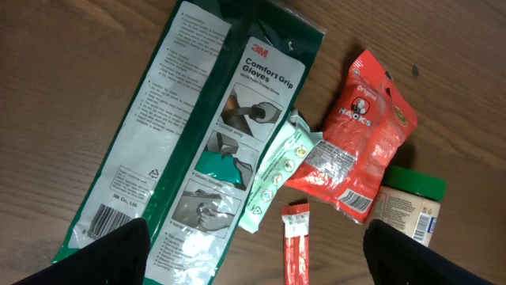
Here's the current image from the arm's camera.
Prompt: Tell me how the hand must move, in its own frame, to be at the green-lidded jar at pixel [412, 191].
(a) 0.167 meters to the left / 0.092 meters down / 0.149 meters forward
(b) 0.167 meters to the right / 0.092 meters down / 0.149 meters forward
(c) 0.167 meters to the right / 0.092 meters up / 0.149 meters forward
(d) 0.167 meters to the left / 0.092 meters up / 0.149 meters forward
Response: b

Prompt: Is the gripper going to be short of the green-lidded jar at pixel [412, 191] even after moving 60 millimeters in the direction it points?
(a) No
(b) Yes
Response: b

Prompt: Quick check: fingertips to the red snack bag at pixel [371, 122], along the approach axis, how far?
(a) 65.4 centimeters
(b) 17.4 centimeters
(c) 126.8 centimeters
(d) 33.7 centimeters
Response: b

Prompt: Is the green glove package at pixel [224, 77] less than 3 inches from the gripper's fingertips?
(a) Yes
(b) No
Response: b

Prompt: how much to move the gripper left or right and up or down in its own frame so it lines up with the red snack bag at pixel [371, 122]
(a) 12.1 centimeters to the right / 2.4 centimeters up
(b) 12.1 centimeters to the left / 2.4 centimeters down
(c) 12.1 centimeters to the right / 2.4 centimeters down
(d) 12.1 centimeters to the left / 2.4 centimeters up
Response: c

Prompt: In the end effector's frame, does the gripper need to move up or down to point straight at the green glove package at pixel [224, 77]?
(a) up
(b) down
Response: a

